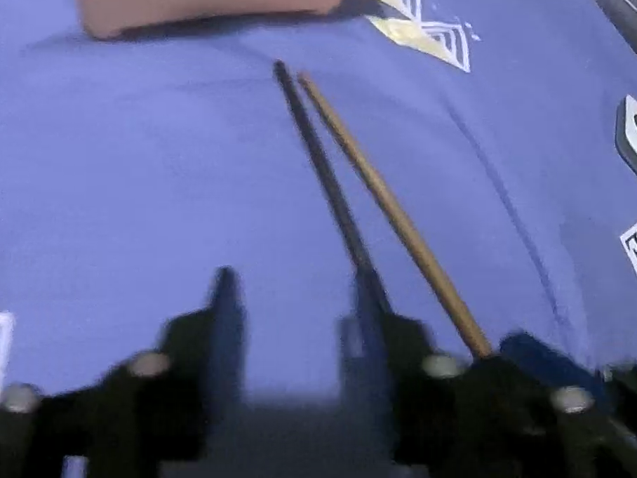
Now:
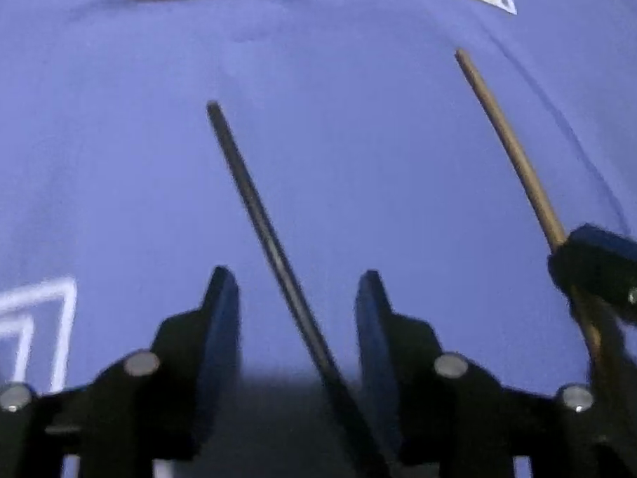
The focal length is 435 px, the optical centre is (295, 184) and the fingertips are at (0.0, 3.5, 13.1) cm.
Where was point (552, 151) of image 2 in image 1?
[483, 222]
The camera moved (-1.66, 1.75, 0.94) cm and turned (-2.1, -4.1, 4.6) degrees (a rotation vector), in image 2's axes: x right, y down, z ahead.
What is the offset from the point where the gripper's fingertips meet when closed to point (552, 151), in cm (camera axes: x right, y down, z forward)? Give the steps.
Same point in image 1: (483, 222)
Lens distortion: too large to triangulate
Depth by eye ~ 18.2 cm
Right of the camera ~ 12.4 cm
Down from the camera ~ -1.5 cm
From the fingertips = (right, down, depth) - fingertips = (12.4, -1.5, 18.2) - (0.0, 3.5, 13.1) = (12.4, -5.0, 5.1) cm
Is that point where the fingertips would close? no
